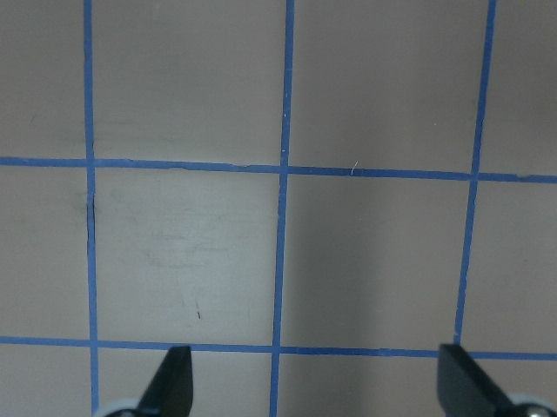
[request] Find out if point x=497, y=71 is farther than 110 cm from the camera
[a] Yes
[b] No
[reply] [b] No
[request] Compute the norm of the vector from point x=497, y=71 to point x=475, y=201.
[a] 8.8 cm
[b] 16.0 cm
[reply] [b] 16.0 cm
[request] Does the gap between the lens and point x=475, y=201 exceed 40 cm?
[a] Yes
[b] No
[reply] [a] Yes
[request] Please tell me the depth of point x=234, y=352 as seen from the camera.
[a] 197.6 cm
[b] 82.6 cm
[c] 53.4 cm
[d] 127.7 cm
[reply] [c] 53.4 cm
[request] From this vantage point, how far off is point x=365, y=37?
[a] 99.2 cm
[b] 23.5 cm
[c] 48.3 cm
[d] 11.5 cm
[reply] [c] 48.3 cm
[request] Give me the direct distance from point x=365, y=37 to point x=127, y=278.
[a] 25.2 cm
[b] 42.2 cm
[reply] [b] 42.2 cm
